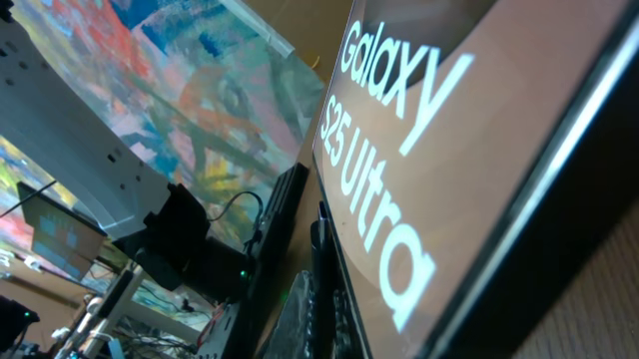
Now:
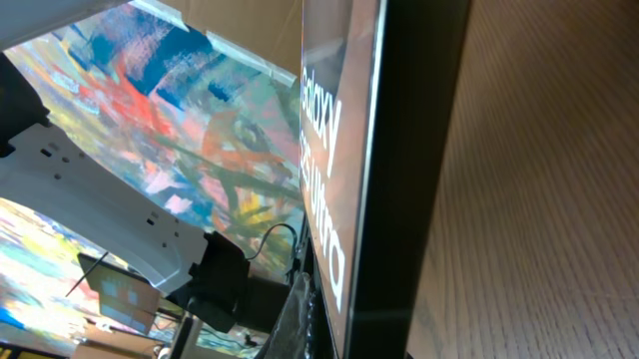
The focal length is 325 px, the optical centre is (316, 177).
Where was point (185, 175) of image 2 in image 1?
[154, 124]
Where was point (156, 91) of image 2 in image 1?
[141, 27]
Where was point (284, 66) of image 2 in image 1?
[283, 34]
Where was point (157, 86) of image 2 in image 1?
[143, 21]
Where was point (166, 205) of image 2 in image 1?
[130, 148]
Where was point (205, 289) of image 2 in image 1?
[157, 242]
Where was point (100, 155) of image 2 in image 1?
[64, 81]
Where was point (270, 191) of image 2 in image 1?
[240, 160]
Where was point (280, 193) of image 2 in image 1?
[250, 165]
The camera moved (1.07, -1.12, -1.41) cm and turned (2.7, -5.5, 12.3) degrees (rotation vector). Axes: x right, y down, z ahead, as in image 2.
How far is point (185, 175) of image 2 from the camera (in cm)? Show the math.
Same point in image 1: (154, 124)
Lens distortion: small
Corrected for the turn = (154, 124) rotated by (-2.7, 5.5, -12.3) degrees = (186, 172)
Disparity in y = 172 - 175 = -3 px, too small to triangulate
Depth by eye ≈ 120.6 cm
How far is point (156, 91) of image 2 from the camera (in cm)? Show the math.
Same point in image 1: (141, 27)
Lens distortion: small
Corrected for the turn = (141, 27) rotated by (-2.7, 5.5, -12.3) degrees = (158, 86)
Disparity in y = 86 - 91 = -5 px, too small to triangulate
Depth by eye ≈ 94.3 cm
